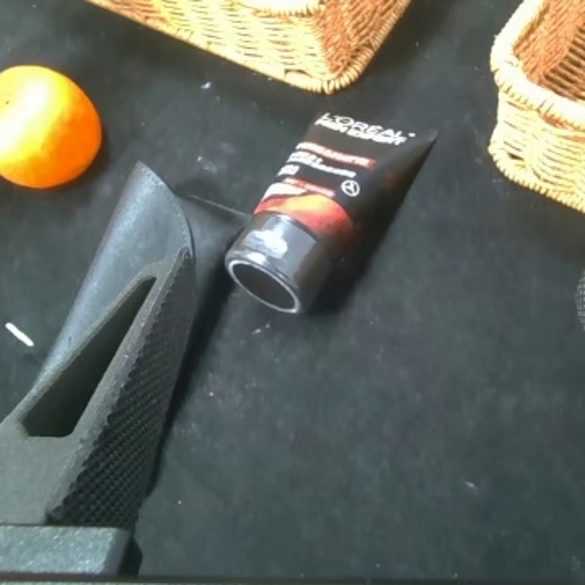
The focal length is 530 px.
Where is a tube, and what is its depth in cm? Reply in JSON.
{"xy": [356, 157], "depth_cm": 28.3}
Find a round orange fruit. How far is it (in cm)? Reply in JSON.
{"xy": [33, 113], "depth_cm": 31.6}
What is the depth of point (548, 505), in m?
0.227
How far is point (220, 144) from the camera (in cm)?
33.6
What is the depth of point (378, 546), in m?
0.238
